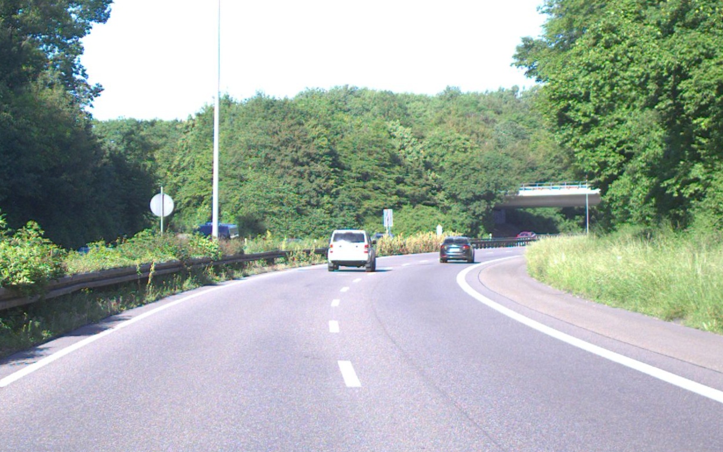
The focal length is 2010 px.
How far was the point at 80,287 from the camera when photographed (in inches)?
1342

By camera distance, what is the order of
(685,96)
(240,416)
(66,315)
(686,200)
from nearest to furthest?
(240,416)
(66,315)
(685,96)
(686,200)

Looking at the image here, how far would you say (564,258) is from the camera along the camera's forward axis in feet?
237

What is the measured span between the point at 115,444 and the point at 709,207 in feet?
166

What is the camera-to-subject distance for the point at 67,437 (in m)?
15.1

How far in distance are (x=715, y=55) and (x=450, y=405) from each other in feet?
125

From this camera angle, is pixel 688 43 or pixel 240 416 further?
pixel 688 43

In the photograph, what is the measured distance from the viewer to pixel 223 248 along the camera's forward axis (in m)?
65.3

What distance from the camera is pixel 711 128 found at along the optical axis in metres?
59.3

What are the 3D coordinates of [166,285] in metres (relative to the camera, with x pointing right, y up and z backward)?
(-4.79, -1.44, -49.26)

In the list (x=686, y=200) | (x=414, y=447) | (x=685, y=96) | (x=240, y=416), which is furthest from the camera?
(x=686, y=200)

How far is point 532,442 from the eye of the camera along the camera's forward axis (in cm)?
1539

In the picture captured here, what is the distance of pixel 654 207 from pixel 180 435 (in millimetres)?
61245

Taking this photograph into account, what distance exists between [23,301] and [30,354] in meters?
3.15

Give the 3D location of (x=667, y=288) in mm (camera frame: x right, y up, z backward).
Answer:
(6419, -1315, -42344)

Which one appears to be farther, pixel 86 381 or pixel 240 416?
pixel 86 381

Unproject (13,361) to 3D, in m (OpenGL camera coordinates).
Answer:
(-4.08, -1.57, -23.39)

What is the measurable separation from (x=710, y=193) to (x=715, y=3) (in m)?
9.25

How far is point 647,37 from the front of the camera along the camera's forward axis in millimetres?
57612

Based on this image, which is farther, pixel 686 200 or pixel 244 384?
pixel 686 200

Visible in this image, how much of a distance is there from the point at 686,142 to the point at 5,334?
46715 mm

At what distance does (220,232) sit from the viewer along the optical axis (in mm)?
67528

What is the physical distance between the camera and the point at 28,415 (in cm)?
1674
